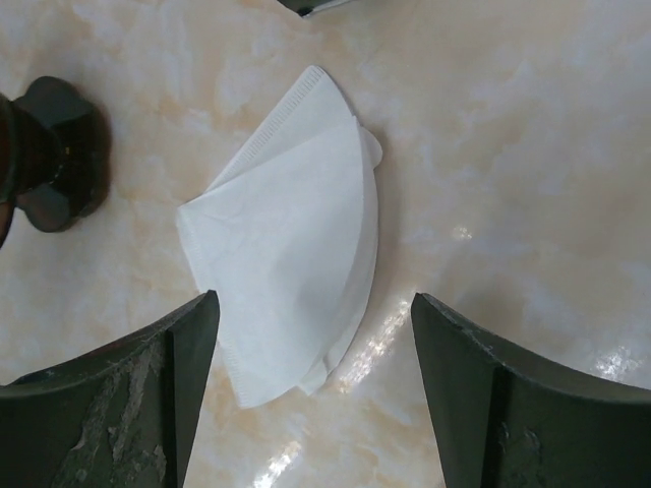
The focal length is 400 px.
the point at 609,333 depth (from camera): 150 mm
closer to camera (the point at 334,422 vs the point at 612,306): the point at 612,306
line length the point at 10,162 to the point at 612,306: 284 mm
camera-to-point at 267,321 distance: 199 mm
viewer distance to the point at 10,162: 203 mm
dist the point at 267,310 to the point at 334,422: 66 mm
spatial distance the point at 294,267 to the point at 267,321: 35 mm
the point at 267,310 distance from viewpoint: 196 mm
